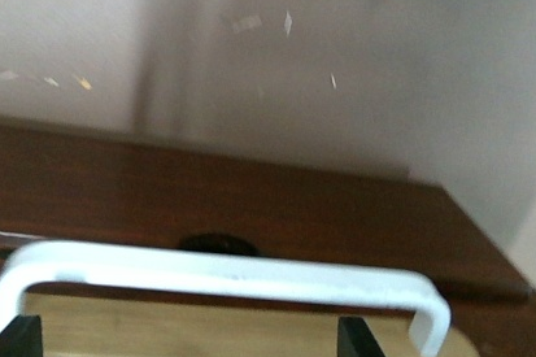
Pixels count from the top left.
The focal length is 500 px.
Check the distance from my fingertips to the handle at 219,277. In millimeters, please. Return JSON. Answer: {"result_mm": 19}
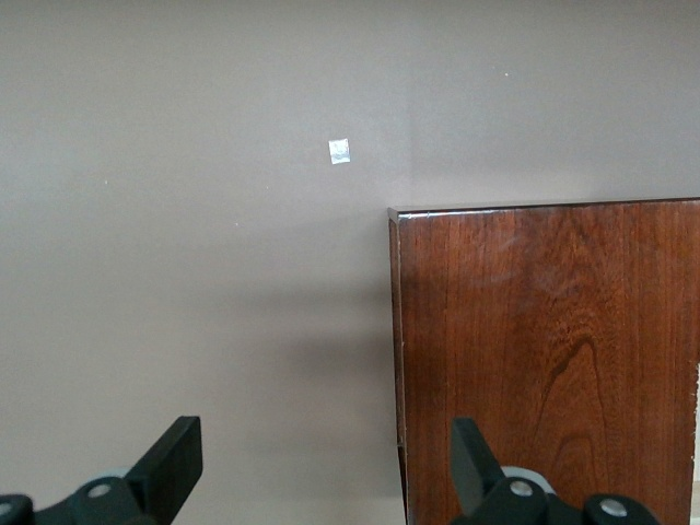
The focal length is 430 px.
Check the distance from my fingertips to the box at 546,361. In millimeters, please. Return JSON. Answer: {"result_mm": 267}
